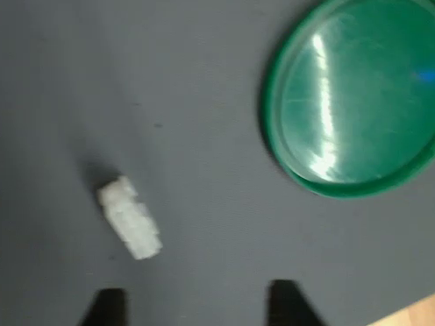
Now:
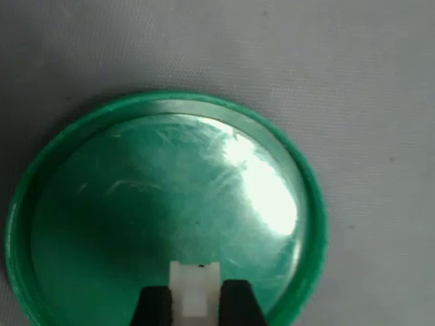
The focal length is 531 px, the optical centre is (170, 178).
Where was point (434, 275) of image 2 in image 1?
out of view
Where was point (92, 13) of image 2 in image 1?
out of view
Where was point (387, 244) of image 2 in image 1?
out of view
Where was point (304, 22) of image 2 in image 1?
out of view
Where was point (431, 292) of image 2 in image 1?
out of view
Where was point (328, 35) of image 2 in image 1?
out of view
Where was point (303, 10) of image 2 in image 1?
out of view
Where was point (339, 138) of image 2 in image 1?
out of view
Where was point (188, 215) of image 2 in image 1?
[387, 80]
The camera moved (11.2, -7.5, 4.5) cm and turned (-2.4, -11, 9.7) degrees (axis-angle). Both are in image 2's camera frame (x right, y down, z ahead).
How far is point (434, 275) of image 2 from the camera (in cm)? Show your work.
In image 1: out of view, so can't triangulate
Depth by eye ≈ 16.6 cm
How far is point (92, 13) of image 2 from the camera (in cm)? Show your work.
In image 1: out of view, so can't triangulate
Depth by eye ≈ 13.1 cm
